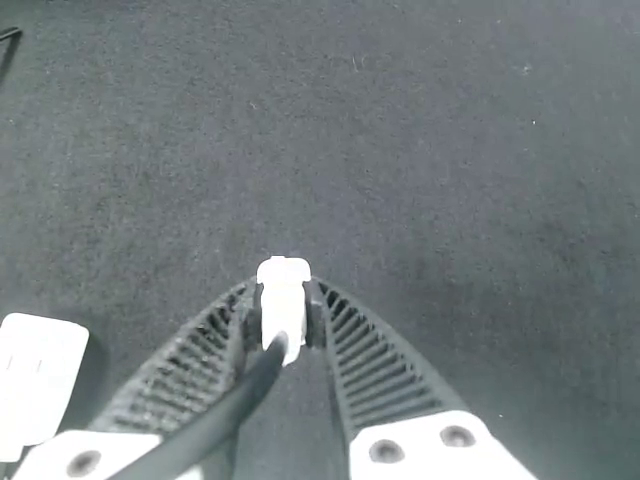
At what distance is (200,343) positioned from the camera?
0.102 meters

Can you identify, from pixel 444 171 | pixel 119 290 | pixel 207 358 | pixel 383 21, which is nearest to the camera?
pixel 207 358

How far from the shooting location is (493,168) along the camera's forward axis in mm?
237

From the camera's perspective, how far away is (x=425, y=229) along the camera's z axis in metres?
0.225

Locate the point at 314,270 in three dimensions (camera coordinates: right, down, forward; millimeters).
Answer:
(0, 18, 217)

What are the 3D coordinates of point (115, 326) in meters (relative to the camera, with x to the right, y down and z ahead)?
(-0.090, 0.042, 0.206)

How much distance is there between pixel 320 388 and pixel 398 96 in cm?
15.8

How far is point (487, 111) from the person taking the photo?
24.8 cm

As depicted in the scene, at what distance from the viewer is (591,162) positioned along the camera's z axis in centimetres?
23.9

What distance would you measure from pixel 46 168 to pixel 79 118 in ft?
0.104

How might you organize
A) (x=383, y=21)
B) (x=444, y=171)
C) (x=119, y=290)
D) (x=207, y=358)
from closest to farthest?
(x=207, y=358) → (x=119, y=290) → (x=444, y=171) → (x=383, y=21)

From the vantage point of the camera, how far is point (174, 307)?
0.688 ft

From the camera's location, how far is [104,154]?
0.235 m

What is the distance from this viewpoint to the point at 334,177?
23.4 centimetres

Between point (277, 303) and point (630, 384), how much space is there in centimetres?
17.8

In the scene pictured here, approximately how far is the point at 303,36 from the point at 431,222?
131 millimetres

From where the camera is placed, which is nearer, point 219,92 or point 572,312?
point 572,312

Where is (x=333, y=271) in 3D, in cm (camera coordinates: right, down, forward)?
(0.9, 1.8, 21.7)

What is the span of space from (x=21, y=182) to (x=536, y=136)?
267mm

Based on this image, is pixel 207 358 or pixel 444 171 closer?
pixel 207 358

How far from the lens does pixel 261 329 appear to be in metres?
0.122

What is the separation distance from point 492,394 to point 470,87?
161mm

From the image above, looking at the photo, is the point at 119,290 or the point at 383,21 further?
the point at 383,21
